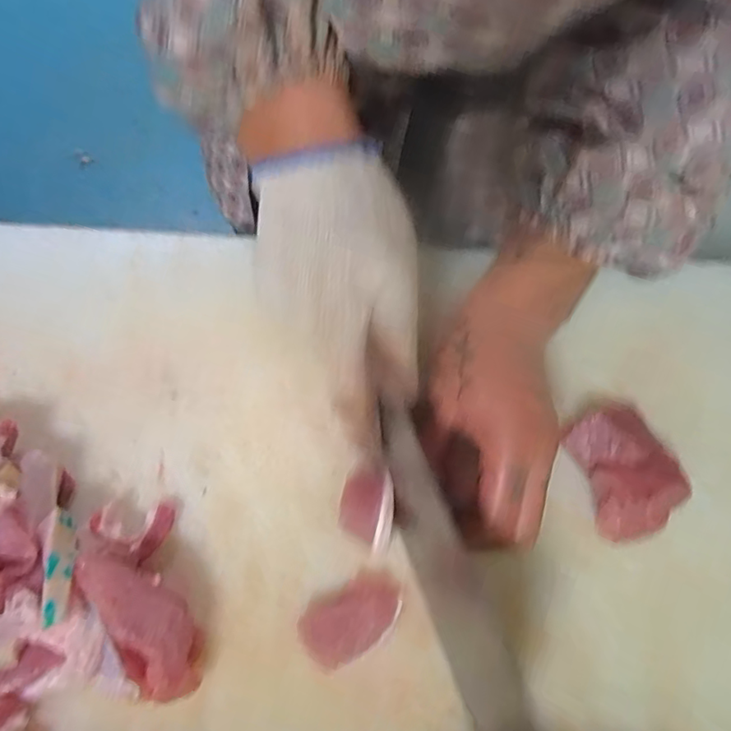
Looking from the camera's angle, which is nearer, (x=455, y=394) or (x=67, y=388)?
(x=455, y=394)

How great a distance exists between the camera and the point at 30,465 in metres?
0.340

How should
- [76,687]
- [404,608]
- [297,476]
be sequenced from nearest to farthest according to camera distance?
[76,687]
[404,608]
[297,476]

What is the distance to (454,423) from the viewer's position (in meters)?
0.333

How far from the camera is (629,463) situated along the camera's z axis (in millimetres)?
357

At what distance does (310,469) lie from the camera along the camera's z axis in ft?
1.222

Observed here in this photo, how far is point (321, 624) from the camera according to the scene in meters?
0.311

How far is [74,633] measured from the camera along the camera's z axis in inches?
10.87

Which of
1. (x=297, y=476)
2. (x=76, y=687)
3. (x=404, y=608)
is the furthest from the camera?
(x=297, y=476)

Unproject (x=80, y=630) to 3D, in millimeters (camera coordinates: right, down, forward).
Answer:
(-140, 129, 277)

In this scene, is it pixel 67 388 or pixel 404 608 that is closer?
pixel 404 608

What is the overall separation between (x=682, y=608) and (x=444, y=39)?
341mm

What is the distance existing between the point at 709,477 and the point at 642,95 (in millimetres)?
245

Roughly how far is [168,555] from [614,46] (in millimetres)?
374

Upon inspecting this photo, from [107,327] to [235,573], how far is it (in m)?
0.211

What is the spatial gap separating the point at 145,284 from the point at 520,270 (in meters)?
0.284

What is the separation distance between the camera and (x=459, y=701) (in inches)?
12.03

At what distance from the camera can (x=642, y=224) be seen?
0.308 m

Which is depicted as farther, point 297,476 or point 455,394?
point 297,476

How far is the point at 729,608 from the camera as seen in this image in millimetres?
355

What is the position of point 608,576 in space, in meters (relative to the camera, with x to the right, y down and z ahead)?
(0.146, 0.127, 0.352)

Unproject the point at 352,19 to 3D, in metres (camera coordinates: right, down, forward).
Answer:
(-0.006, -0.158, 0.265)

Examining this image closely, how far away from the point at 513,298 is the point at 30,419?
316 mm
